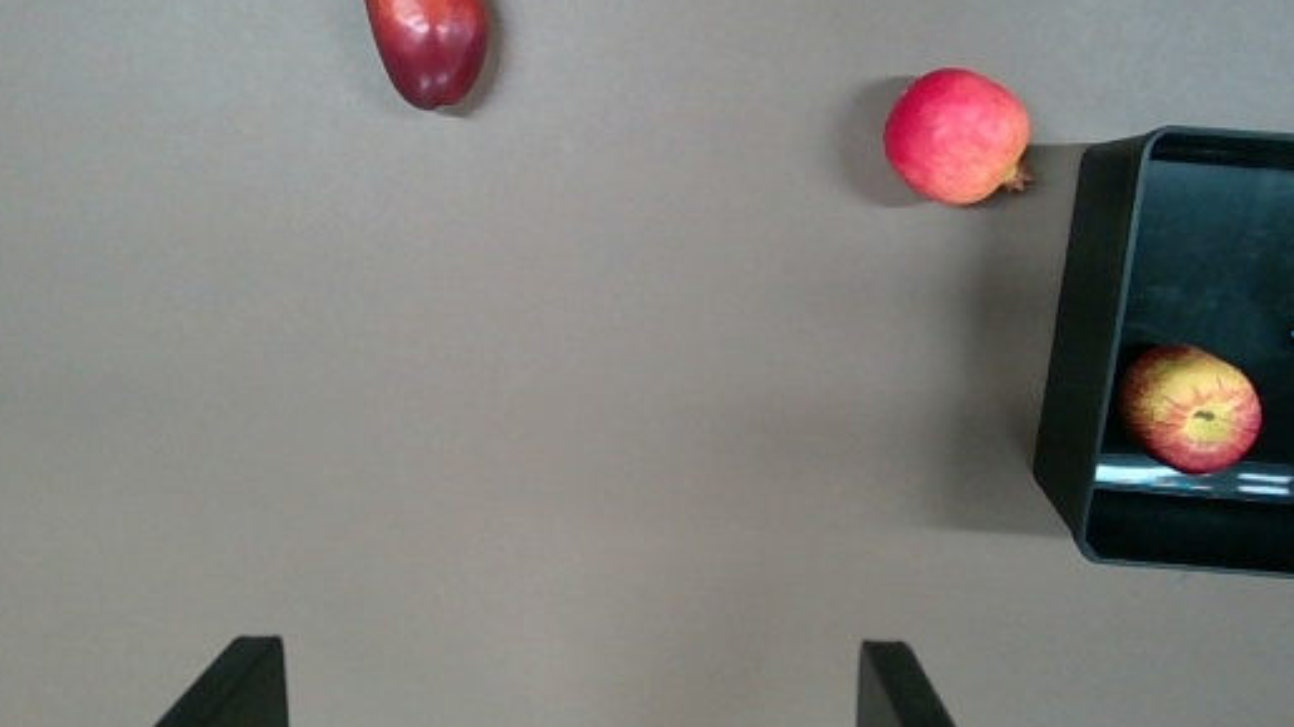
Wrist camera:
Input: To place a cup beside the round fruit at pixel (x=956, y=126) on the side away from the apple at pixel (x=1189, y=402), should it go left or right of the round fruit at pixel (x=956, y=126) in the image?
1. right 2. left
Output: 2.
Input: A vertical line sweeps across the photo from left to right. Which does it reach last, the round fruit at pixel (x=956, y=126) or the apple?
1. the round fruit 2. the apple
Output: 2.
Input: If the gripper ignored the item closer to the image's top edge, which of the apple or the round fruit at pixel (x=956, y=126) would it pick?
1. the apple 2. the round fruit
Output: 1.
